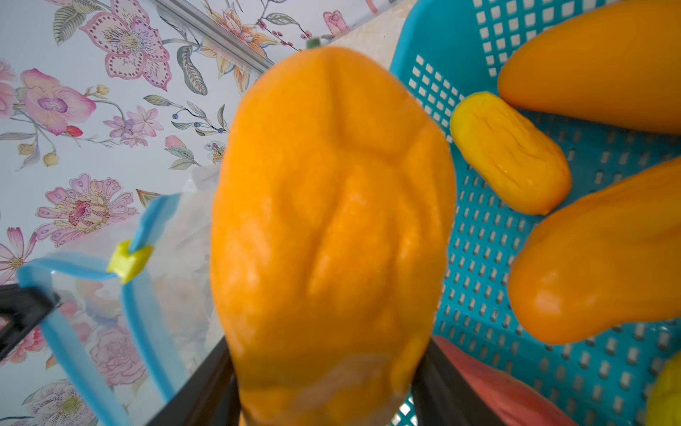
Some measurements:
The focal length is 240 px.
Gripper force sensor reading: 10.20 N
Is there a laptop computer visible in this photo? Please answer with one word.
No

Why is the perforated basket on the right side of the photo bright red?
The perforated basket is teal, not bright red.

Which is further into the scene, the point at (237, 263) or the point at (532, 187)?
the point at (532, 187)

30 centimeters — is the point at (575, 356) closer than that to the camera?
yes

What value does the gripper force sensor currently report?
10.20 N

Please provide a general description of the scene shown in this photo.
A gripper with dark fingers holds a glossy, orange, fruit-like object close to the camera. To the right is a perforated teal basket containing further rounded objects, mostly orange and yellow. To the left are a translucent bag with light blue edging and a white surface decorated with a floral pattern.

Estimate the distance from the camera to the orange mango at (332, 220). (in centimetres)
approximately 5.9 centimeters

